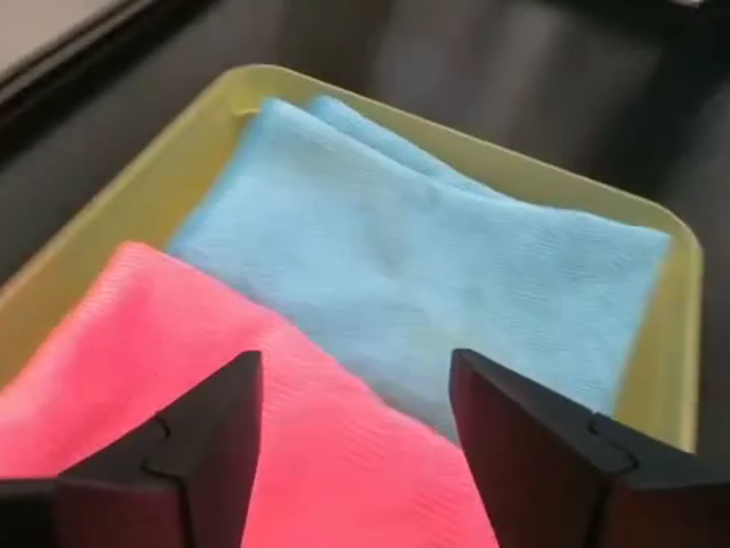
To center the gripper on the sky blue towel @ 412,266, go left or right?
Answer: right
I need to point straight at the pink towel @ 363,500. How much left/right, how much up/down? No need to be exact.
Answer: 2 millimetres right / 38 millimetres down
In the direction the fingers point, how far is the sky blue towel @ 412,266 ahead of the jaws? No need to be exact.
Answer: approx. 71 millimetres
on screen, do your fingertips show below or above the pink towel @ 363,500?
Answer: above
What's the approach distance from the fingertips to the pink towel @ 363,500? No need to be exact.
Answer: approx. 5 millimetres
